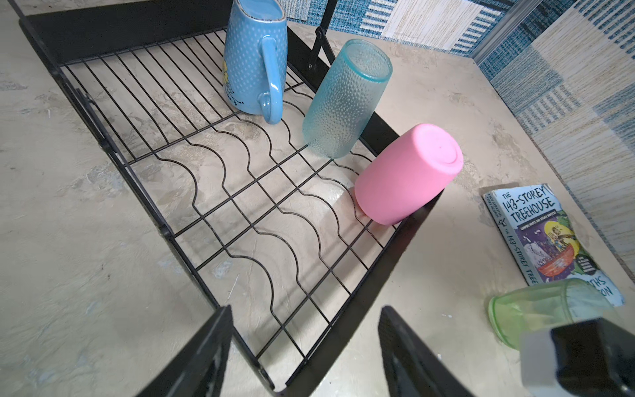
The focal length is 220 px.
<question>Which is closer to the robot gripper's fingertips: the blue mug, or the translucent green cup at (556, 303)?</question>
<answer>the blue mug</answer>
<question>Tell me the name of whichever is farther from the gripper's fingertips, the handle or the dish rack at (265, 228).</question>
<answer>the handle</answer>
